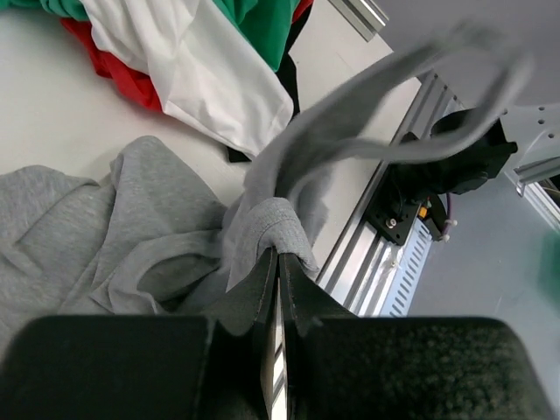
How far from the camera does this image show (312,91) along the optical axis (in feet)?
1.562

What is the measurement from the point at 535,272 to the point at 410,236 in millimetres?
330

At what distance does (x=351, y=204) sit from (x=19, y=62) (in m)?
0.372

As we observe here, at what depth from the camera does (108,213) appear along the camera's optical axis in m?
0.257

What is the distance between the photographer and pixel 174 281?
0.262 m

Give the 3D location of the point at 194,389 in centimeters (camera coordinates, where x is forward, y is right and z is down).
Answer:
(3.0, -0.8, 1.5)

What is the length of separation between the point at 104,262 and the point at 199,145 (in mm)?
160

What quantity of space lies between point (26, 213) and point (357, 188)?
36.1 centimetres

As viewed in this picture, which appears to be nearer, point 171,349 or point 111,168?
point 171,349

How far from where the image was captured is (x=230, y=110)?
0.353 meters

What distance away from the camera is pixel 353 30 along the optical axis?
578mm

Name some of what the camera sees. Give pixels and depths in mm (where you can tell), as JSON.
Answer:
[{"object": "grey fabric", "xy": [132, 227], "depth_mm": 252}, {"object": "blurred strap", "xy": [357, 94]}]

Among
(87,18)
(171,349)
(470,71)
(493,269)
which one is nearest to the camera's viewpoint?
(171,349)

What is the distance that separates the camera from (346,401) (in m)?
0.029

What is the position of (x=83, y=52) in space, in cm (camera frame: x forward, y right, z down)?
(32.7, -19.1, -15.7)

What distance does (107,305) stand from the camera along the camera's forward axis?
0.248 meters

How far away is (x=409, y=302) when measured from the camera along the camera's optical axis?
1.449 ft

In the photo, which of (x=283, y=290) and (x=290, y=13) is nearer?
(x=283, y=290)
